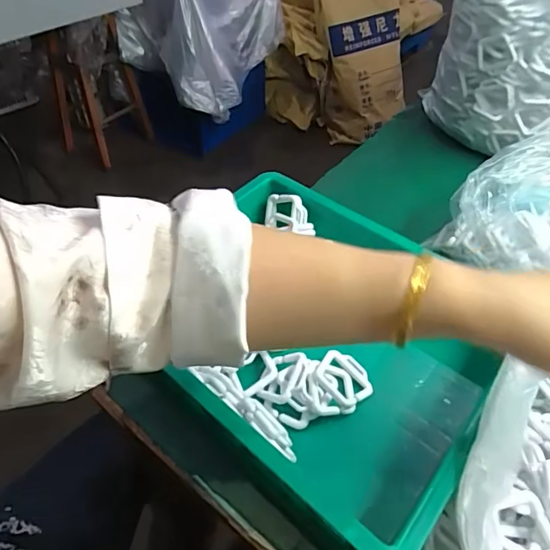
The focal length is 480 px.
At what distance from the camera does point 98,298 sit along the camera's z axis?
262mm

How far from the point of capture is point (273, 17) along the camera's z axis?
2.076 meters

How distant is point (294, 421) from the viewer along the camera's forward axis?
1.485 ft

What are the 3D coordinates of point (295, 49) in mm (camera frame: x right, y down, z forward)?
(94, -1024, 2060)

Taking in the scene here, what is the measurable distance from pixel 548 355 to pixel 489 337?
3.1cm

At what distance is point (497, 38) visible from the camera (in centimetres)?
62.4

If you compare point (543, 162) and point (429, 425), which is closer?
point (429, 425)

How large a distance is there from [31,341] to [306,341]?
0.515ft

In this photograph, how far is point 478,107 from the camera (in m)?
0.698

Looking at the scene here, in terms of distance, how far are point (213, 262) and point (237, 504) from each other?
9.52 inches

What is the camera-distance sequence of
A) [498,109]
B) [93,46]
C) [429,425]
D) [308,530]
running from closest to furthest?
[308,530] < [429,425] < [498,109] < [93,46]

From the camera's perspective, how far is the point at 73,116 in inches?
90.41

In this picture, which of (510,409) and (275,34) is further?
(275,34)

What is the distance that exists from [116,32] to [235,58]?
1.609ft

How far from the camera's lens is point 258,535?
0.407 m

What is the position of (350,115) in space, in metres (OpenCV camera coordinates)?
(0.359, -0.762, 2.192)

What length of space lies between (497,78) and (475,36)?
6.8 centimetres

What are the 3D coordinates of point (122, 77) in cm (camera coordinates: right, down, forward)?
(-65.6, -85.9, 198.8)

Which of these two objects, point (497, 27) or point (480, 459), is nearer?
point (480, 459)

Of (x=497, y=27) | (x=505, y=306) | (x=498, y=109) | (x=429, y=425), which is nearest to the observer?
(x=505, y=306)

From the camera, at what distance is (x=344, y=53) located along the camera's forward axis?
2.012 metres

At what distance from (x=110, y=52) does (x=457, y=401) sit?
196.3 cm

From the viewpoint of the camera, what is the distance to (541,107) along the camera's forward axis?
0.657 meters
